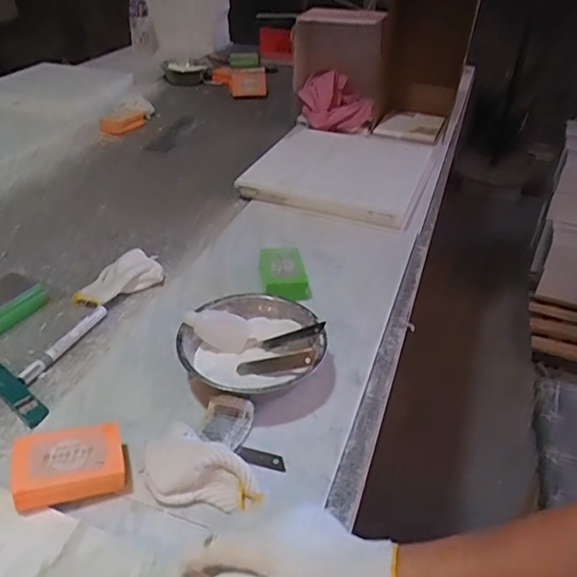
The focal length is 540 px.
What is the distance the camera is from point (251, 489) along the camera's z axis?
0.498 metres

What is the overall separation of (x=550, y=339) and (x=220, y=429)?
1529mm

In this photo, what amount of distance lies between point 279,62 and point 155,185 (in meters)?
0.864

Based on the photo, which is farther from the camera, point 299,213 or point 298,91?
point 298,91

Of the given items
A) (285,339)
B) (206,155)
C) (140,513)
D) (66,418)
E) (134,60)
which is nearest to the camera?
(140,513)

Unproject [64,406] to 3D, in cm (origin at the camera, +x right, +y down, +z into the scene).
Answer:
(-23.9, 12.6, 58.2)

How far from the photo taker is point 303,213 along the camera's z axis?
941mm

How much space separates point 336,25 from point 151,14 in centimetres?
90.1

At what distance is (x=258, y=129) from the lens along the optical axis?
1.346 metres

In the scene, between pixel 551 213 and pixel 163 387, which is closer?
pixel 163 387

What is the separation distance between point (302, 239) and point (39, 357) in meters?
0.436

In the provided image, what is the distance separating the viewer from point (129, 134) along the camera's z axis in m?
1.232

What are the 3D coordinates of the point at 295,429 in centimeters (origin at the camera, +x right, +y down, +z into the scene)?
(0.8, 14.7, 56.6)

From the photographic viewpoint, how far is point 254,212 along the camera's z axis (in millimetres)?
950

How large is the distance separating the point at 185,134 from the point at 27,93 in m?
0.466

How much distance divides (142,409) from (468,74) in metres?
1.668

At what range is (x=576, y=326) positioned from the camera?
1801mm

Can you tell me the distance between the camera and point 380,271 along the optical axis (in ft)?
2.648

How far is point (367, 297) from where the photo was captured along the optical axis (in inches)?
29.88

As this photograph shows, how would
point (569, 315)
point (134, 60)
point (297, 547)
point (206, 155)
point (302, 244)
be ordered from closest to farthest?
point (297, 547)
point (302, 244)
point (206, 155)
point (134, 60)
point (569, 315)

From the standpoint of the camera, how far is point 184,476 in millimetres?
481

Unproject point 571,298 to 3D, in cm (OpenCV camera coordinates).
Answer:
(103.1, 3.5, 198.6)

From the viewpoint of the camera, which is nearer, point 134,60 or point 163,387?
point 163,387
